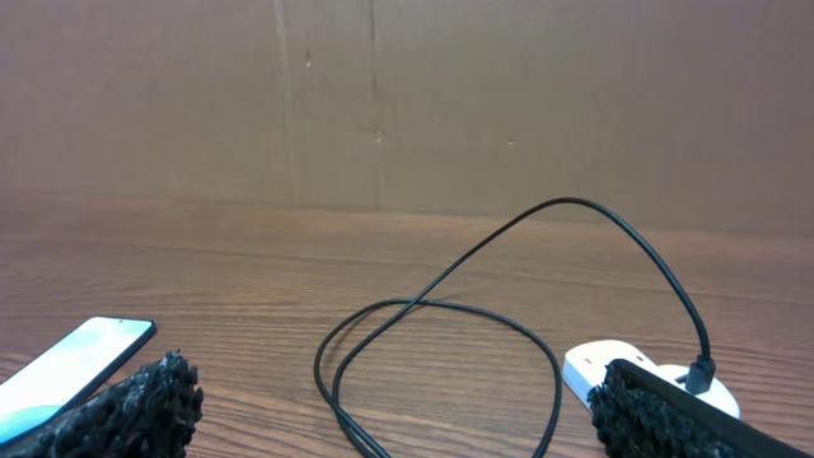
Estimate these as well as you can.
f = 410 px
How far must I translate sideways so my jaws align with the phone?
Left 0.286 m
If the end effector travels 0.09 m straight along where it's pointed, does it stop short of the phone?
Yes
